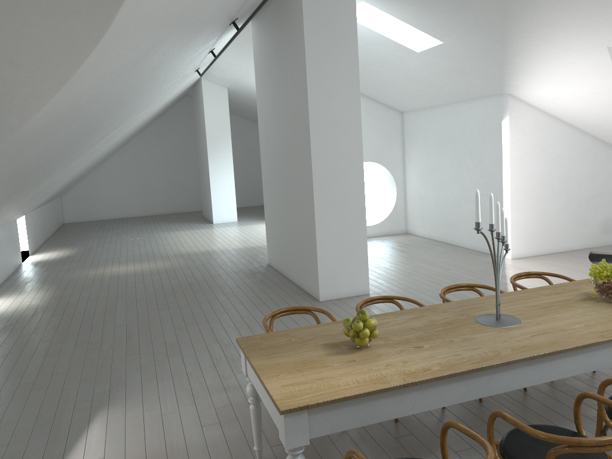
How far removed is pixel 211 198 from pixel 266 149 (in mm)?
6827

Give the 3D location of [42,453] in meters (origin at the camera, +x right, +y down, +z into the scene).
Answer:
(-1.79, 1.62, 3.59)

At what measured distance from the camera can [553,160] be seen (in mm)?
8585

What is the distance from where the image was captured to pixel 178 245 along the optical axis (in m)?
11.8

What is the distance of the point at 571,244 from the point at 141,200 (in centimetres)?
1401

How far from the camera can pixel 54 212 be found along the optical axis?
16.0m

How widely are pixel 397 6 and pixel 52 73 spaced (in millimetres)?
4923

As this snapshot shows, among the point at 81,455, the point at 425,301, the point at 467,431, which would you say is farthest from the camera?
the point at 425,301

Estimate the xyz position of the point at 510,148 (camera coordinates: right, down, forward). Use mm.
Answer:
(3198, -1020, 8300)

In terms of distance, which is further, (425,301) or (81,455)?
(425,301)

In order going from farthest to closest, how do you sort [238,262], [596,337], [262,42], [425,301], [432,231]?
[432,231] → [238,262] → [262,42] → [425,301] → [596,337]

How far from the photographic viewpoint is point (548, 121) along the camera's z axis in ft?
27.8

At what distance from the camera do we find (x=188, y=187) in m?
18.9

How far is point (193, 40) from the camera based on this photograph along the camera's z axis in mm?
5361

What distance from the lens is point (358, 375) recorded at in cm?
265

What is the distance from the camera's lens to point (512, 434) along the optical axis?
2585 mm

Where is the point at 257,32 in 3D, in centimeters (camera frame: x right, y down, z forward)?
(-78, -291, 851)

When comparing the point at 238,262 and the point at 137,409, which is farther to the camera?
the point at 238,262

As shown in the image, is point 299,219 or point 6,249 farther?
point 6,249

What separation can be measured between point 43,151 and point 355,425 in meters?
3.58

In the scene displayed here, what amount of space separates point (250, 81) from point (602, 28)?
9.08 m

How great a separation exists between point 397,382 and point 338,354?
48 cm

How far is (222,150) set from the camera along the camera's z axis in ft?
49.6
